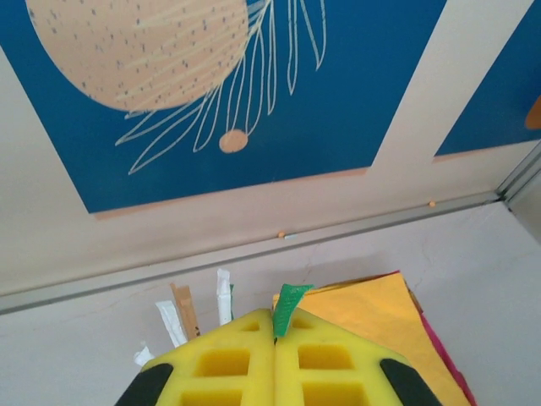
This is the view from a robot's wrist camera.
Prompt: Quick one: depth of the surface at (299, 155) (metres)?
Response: From where the picture was taken, the surface at (299, 155) is about 0.464 m away.

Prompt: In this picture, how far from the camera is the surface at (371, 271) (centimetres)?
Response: The surface at (371, 271) appears at a camera distance of 56.0 cm.

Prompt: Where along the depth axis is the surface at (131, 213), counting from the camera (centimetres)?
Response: The z-distance from the camera to the surface at (131, 213) is 44.9 cm.

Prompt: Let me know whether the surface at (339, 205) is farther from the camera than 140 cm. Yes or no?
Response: No

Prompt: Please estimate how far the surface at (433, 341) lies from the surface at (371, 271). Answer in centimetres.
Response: The direct distance between the surface at (433, 341) and the surface at (371, 271) works out to 14.2 cm.

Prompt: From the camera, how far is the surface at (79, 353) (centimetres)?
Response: From the viewpoint of this photo, the surface at (79, 353) is 43.8 cm away.

